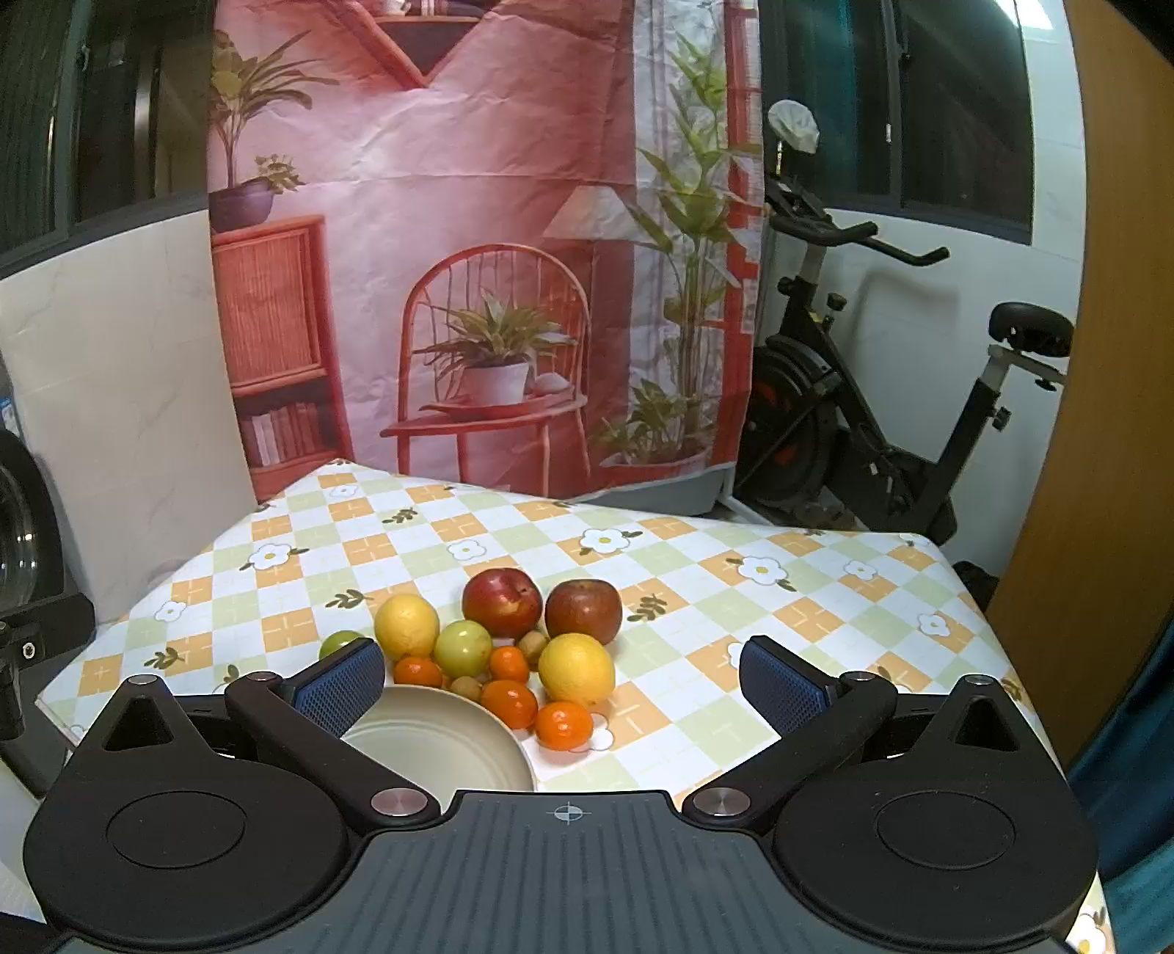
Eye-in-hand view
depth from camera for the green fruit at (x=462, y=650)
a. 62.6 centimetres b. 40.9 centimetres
b. 40.9 centimetres
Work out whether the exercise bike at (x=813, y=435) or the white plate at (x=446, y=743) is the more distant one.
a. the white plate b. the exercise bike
b. the exercise bike
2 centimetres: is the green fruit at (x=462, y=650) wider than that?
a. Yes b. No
a. Yes
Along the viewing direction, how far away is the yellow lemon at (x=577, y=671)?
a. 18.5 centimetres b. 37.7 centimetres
b. 37.7 centimetres
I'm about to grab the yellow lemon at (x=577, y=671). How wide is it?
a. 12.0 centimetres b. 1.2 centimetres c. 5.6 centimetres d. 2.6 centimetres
c. 5.6 centimetres
